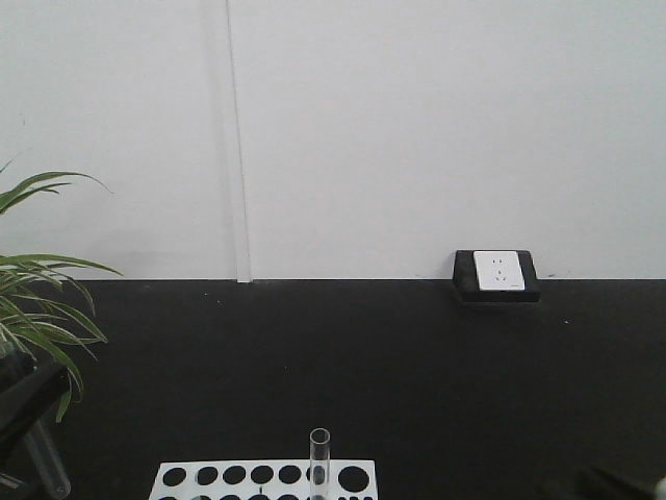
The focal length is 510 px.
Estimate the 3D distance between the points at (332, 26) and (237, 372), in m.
0.60
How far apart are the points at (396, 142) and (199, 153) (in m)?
0.37
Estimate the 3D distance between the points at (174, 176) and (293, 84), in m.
0.29
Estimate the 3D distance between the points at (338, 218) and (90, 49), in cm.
53.1
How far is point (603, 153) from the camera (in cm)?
95.8
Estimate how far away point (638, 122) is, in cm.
92.8
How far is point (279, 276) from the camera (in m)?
1.07
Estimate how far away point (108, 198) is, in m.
1.01
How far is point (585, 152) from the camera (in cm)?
96.0
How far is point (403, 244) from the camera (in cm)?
103.4
